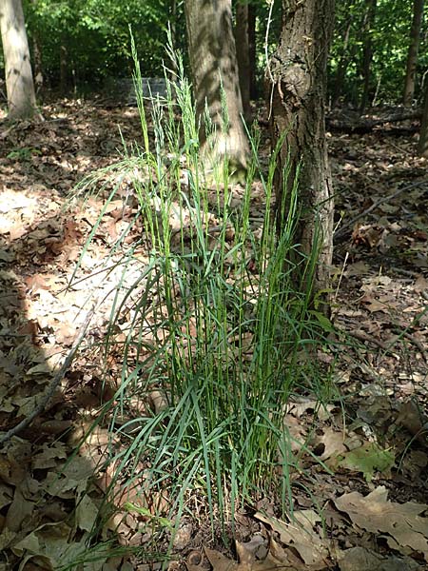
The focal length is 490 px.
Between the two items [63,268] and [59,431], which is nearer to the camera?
[59,431]

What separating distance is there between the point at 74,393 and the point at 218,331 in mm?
1107

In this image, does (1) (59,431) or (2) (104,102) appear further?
(2) (104,102)

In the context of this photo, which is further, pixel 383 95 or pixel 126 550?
pixel 383 95

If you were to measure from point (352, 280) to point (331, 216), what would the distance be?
2.93 feet

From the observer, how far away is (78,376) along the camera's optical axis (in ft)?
7.66

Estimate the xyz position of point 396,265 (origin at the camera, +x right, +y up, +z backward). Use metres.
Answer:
(1.17, 0.13, -3.15)

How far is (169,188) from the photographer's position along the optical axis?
1374 millimetres

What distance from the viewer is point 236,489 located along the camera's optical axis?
1.40 m

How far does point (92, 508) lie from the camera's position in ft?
5.45

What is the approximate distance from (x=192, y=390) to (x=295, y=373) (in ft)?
1.10

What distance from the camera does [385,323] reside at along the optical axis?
2.55 m

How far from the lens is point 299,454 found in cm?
169

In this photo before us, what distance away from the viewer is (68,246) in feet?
11.9

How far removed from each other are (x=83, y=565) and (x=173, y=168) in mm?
1196

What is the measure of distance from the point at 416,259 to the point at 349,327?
0.93 m

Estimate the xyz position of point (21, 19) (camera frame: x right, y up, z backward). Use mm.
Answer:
(-2784, 3843, -7074)

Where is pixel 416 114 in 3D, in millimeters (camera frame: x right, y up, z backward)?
(2820, 2382, -6828)

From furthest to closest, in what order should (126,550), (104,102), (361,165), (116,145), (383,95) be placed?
(383,95)
(104,102)
(116,145)
(361,165)
(126,550)

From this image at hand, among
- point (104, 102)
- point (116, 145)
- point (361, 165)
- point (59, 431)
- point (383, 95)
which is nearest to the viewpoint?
point (59, 431)

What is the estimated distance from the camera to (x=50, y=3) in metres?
9.23

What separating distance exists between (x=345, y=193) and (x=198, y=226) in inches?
129

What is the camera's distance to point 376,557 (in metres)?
1.46
